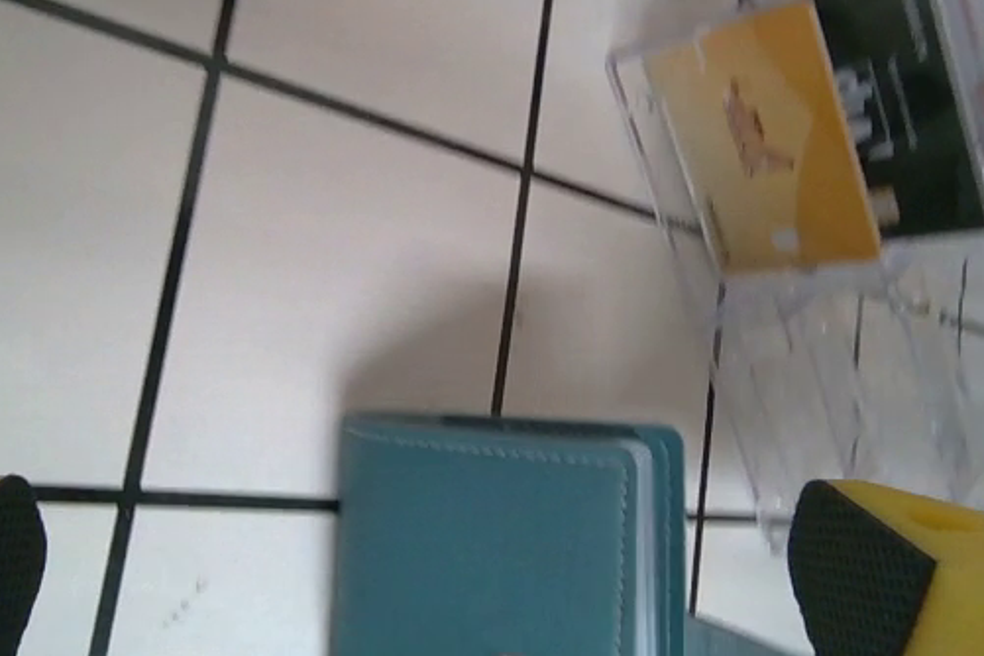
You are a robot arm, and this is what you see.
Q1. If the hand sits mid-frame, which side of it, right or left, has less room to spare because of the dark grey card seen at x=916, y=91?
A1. right

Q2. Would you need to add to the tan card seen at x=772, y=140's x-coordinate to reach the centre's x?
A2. no

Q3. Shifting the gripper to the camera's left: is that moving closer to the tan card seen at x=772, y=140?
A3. no

